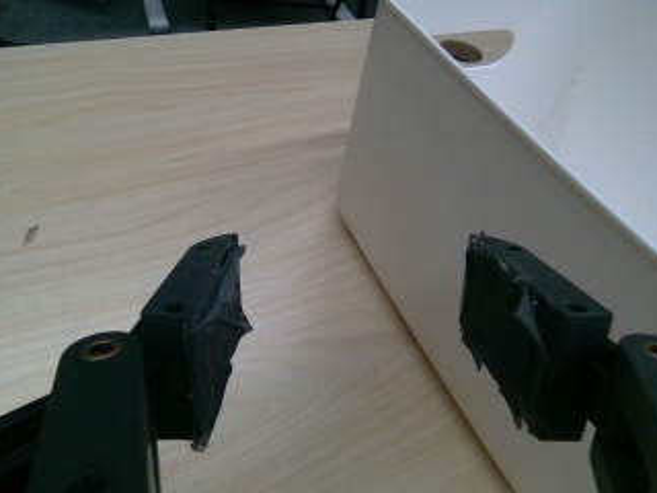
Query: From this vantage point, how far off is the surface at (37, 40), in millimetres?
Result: 1472 mm.
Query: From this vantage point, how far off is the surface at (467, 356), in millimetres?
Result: 219 mm.
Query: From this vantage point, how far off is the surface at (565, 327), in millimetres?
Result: 72 mm.
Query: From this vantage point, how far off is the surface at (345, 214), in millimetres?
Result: 295 mm.
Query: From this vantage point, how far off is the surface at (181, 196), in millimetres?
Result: 299 mm.
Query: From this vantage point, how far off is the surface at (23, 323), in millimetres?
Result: 226 mm.
